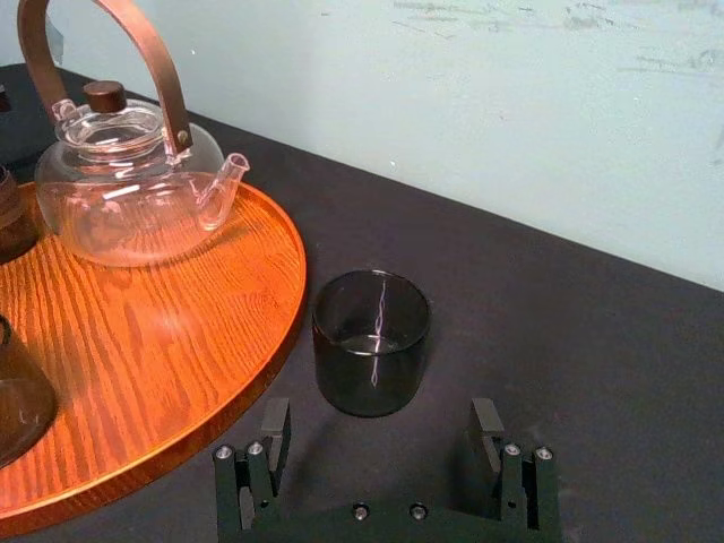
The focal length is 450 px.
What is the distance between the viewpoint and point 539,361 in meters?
0.30

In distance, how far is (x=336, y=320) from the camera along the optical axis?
282 mm

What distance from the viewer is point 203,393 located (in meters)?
0.27

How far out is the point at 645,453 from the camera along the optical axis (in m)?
0.25

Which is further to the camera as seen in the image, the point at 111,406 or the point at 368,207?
the point at 368,207

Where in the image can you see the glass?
(370,338)

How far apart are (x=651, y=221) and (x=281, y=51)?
0.40 metres

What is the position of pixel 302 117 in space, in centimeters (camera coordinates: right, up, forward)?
(-7.1, 18.5, 50.9)

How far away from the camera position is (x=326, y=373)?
25.2 cm

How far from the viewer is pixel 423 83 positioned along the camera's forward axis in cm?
40.6

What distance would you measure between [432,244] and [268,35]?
11.48 inches

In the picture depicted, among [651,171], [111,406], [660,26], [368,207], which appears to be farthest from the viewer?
[368,207]

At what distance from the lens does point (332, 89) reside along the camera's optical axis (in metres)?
0.47

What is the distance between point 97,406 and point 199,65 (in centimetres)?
46.1

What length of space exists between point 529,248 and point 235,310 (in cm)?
25.4

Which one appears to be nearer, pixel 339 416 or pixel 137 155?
pixel 339 416

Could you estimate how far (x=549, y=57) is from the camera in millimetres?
337

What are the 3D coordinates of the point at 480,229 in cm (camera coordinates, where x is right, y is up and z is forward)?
(10.7, 4.6, 41.4)
